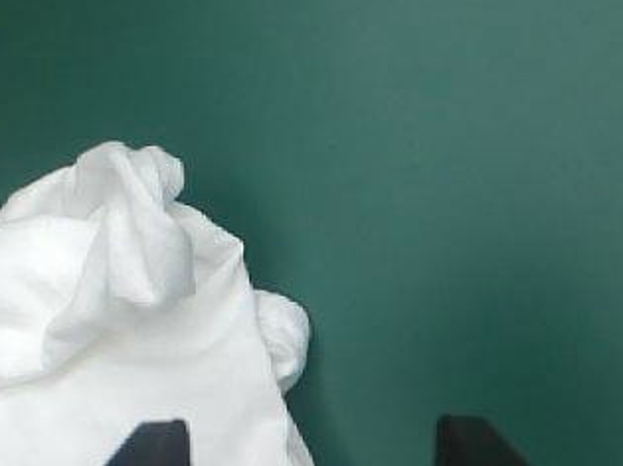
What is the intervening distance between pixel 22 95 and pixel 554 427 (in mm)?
190

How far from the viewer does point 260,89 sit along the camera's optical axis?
29.4 centimetres

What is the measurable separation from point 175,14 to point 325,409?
129mm

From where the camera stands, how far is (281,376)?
0.268 metres

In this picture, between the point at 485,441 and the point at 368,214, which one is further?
the point at 368,214

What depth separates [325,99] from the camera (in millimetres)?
290

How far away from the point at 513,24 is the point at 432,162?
0.148 feet

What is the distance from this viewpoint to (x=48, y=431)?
27.2 cm

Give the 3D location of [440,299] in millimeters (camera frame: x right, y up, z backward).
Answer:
(37, -19, -281)

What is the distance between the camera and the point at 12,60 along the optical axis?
311 millimetres

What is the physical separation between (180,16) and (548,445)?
0.166m

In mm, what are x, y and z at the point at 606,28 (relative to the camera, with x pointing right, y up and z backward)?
(82, 57, -274)

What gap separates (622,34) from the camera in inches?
10.76

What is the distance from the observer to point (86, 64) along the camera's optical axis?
12.04 inches

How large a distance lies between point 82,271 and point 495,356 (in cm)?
11.7

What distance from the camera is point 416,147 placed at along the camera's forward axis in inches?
11.17

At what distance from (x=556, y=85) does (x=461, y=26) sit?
0.105ft

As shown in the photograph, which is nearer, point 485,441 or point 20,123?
point 485,441

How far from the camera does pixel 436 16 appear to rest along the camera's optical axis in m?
0.284

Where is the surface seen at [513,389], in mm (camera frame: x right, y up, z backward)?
(56, -44, -275)
